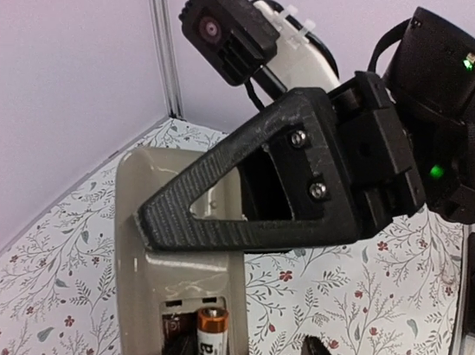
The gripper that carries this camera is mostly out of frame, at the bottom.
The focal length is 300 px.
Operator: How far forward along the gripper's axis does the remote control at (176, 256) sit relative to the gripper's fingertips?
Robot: 1.5 centimetres in the pointing direction.
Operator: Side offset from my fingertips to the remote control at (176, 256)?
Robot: About 2.4 centimetres left, I think.
